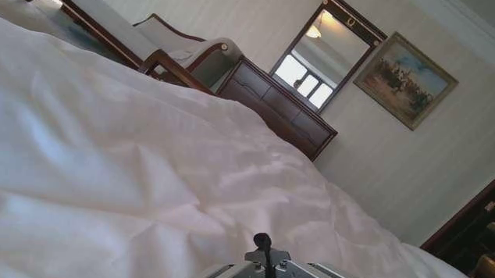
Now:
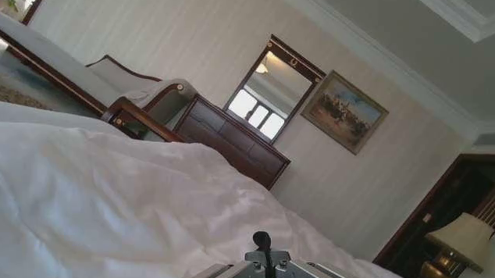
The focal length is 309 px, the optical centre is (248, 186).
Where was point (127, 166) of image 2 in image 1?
[113, 92]
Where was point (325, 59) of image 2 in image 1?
[388, 19]
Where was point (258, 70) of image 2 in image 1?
[310, 34]
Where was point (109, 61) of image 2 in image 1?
[156, 20]
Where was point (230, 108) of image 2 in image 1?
[277, 73]
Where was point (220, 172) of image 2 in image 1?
[255, 132]
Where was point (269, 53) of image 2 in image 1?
[324, 12]
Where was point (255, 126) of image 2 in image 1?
[303, 95]
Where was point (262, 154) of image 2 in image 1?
[307, 123]
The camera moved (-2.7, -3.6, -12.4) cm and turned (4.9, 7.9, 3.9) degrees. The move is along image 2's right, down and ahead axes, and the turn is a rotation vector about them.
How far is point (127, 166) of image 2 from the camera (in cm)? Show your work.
In image 1: (113, 92)
Lens distortion: small
With the camera's turn undone = (113, 92) rotated by (-4.9, -7.9, -3.9) degrees = (57, 126)
Parallax in x = 57 − 127 = -70 px
Pixels from centre = 57 − 248 = -191 px
Depth = (focal length × move right − pixels from centre × move ahead) ÷ parallax = (309 × (-2.7) − (-191) × (-12.4)) ÷ (-70) = (-834.3 − 2368.4) ÷ (-70) = -3202.7 ÷ (-70) = 45.8 cm
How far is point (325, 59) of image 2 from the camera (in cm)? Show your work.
In image 1: (388, 19)
Lens distortion: small
With the camera's turn undone = (388, 19) rotated by (-4.9, -7.9, -3.9) degrees = (325, 52)
Parallax in y = 52 − 59 = -7 px, too small to triangulate
Depth by eye ≈ 338.8 cm
